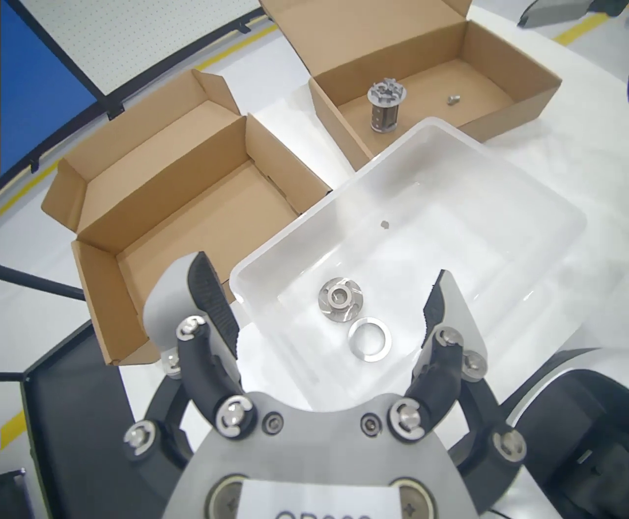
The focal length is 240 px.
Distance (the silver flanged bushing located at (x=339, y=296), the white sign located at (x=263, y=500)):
256 mm
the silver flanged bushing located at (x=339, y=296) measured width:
56 mm
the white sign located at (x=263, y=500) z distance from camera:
47 mm
